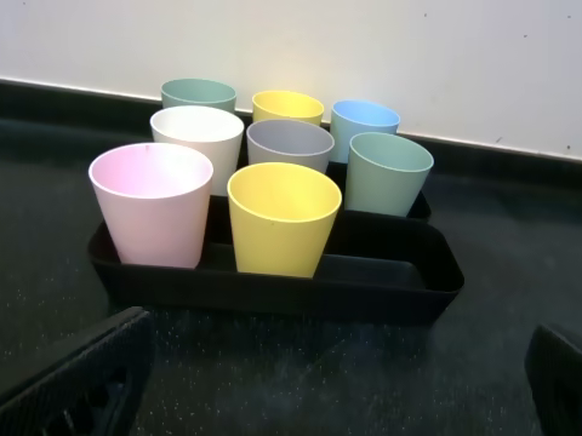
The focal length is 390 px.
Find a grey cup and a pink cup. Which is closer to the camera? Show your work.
Grey cup: pixel (289, 141), depth ≈ 37.6 cm
Pink cup: pixel (149, 177), depth ≈ 28.8 cm
Comparison: 28.8 < 37.6
Answer: pink cup
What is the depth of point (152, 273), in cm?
25.9
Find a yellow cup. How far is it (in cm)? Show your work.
Location: (284, 195)
Edge pixels: (277, 273), (286, 163)
Size in the image = √((286 - 277)² + (273 - 163)²) = 110 px
Real size ≈ 8.2 cm
Distance from the camera = focal length · real size / size in the image = 390 · 8.2 / 110 = 29.1 cm
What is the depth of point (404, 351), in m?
0.283
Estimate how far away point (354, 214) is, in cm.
33.5
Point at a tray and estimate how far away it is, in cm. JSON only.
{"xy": [397, 256], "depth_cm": 35.8}
